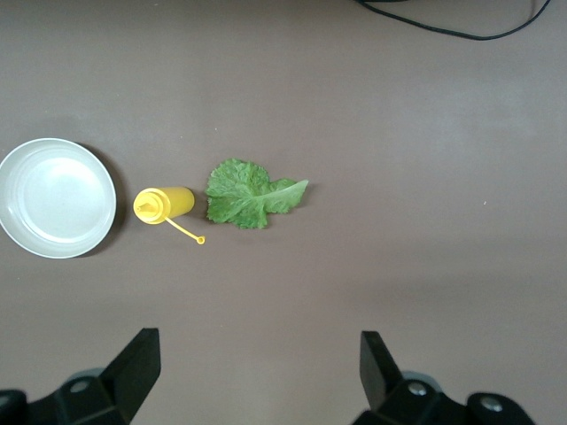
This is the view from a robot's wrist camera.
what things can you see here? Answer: there's a white plate, a small yellow squeeze bottle, a green leaf, a black cable and two black gripper fingers on a plain grayish surface.
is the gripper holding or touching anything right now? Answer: no, the gripper isn't holding or touching anything.
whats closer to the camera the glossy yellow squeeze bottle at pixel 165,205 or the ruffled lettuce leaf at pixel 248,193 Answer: the glossy yellow squeeze bottle
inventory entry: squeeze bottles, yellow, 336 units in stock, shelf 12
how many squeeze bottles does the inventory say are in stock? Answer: 336 units
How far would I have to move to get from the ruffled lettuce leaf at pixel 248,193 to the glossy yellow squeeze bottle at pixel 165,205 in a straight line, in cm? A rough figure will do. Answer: 15 centimetres
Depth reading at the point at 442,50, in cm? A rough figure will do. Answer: 56 centimetres
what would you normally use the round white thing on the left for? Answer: serving or holding food
